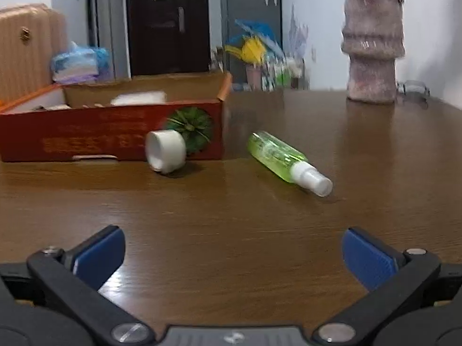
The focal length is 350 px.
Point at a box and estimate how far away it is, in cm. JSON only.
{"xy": [96, 129], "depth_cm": 39.9}
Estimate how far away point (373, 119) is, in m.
0.56
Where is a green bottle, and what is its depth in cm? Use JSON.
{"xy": [269, 150], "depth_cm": 36.8}
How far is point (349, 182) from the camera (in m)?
0.35
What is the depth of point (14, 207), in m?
0.30
